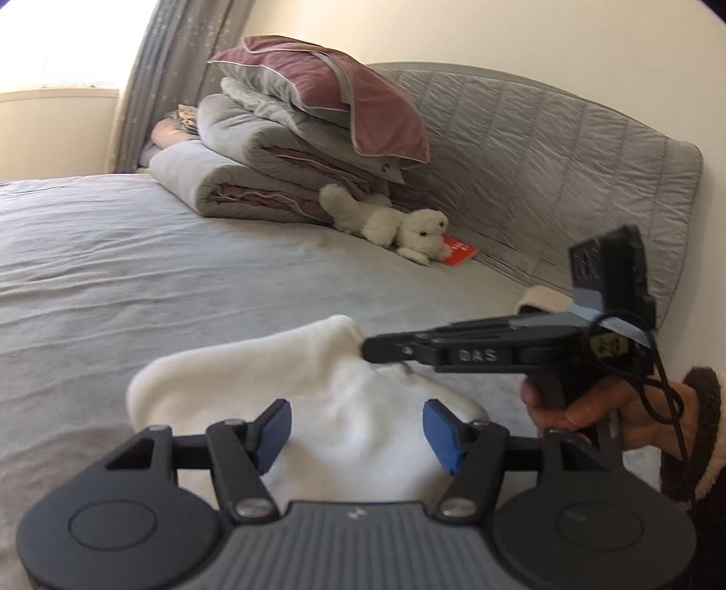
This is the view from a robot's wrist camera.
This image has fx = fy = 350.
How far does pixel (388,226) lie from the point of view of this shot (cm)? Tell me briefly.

From the lens, pixel (388,226) is about 79.4 centimeters away.

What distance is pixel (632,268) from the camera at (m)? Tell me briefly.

From the viewpoint of this photo, pixel (632,268) is 0.157 meters away.

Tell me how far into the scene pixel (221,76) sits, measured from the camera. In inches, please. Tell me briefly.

The camera is separated from pixel (221,76) by 79.2 inches.

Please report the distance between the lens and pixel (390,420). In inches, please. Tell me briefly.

In camera coordinates, pixel (390,420) has a depth of 6.6 inches.

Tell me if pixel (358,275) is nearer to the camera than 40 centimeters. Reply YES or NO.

NO.

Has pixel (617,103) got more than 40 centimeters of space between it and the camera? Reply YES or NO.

YES.

